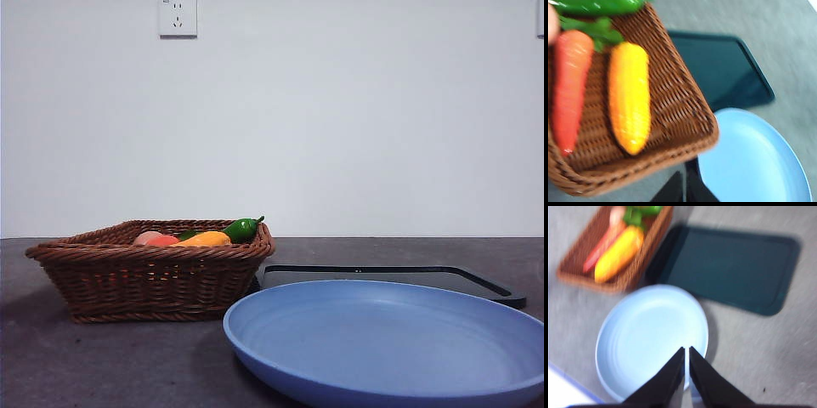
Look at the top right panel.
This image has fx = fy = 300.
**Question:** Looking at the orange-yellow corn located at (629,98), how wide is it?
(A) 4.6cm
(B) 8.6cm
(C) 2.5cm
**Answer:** (A) 4.6cm

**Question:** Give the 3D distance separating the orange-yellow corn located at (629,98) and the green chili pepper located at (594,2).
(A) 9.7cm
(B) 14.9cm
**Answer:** (B) 14.9cm

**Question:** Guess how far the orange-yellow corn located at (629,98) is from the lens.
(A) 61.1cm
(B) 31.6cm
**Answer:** (B) 31.6cm

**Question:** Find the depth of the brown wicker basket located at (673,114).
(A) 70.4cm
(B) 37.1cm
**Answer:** (B) 37.1cm

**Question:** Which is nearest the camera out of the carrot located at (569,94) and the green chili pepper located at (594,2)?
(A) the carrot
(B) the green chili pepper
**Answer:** (A) the carrot

